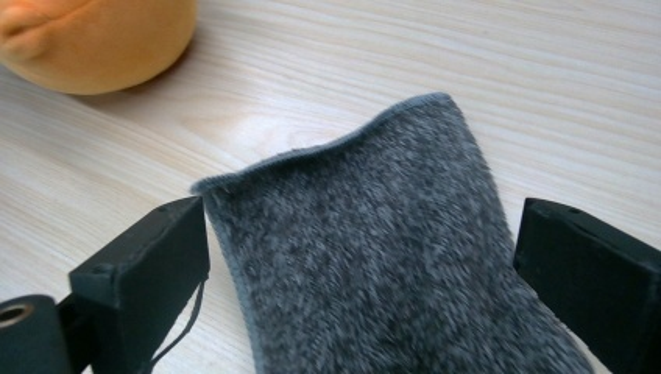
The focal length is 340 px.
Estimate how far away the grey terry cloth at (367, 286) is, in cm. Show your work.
Actual size ~ 12.2 cm
Opposite edges: (249, 333), (508, 232)
Apparent size = sqrt((508 - 249)**2 + (333 - 232)**2) = 278 px
Depth = focal length * actual size / apparent size = 340 * 12.2 / 278 = 14.9 cm
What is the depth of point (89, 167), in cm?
21.2
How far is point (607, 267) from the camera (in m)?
0.067
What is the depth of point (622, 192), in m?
0.176
